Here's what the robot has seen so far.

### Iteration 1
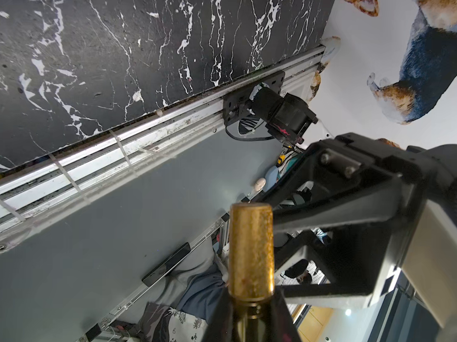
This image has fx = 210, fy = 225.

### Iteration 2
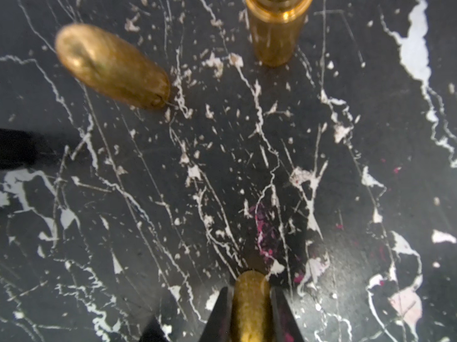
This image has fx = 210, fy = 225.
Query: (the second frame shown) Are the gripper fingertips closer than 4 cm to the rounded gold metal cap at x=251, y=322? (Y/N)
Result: Y.
